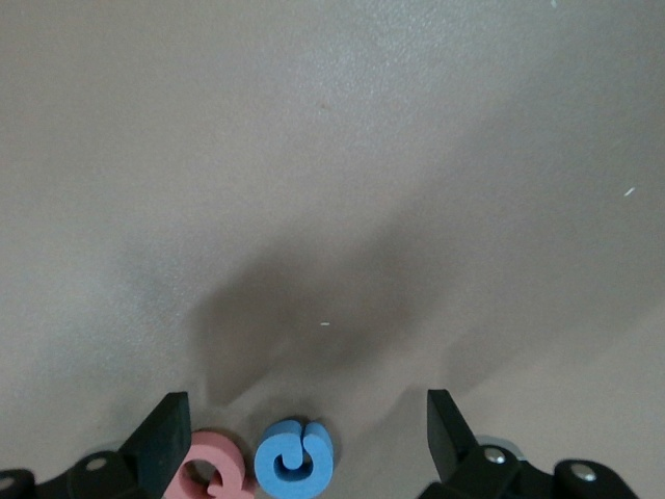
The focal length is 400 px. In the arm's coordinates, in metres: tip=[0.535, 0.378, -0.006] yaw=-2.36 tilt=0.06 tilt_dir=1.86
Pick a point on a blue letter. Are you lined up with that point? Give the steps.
Blue letter: pixel (292, 461)
Going straight down, the gripper lands at: (308, 397)
Gap right in the image ≈ -0.007 m
Gap up in the image ≈ -0.023 m
Image right, in the arm's axes = (cos(yaw), sin(yaw)) = (cos(-2.36), sin(-2.36)) = (-0.710, -0.704)
Image up, in the arm's axes = (-sin(yaw), cos(yaw)) = (0.704, -0.710)
Move = gap right · image right + gap up · image up = -0.007 · (-0.710, -0.704) + (-0.023) · (0.704, -0.710) = (-0.011, 0.021) m
Target = tip + move = (0.535, 0.378) + (-0.011, 0.021) = (0.524, 0.399) m
Distance to move = √((-0.011)² + 0.021²) = 0.024 m
Lined up (within 0.02 m)? 0.024 ≥ 0.02, so no
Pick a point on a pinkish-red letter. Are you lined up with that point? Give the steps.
Pinkish-red letter: pixel (216, 473)
Going straight down, the gripper lands at: (308, 397)
Gap right in the image ≈ -0.039 m
Gap up in the image ≈ -0.031 m
Image right, in the arm's axes = (cos(yaw), sin(yaw)) = (cos(-2.36), sin(-2.36)) = (-0.710, -0.704)
Image up, in the arm's axes = (-sin(yaw), cos(yaw)) = (0.704, -0.710)
Move = gap right · image right + gap up · image up = -0.039 · (-0.710, -0.704) + (-0.031) · (0.704, -0.710) = (0.006, 0.049) m
Target = tip + move = (0.535, 0.378) + (0.006, 0.049) = (0.541, 0.427) m
Distance to move = √(0.006² + 0.049²) = 0.049 m
Lined up (within 0.02 m)? 0.049 ≥ 0.02, so no
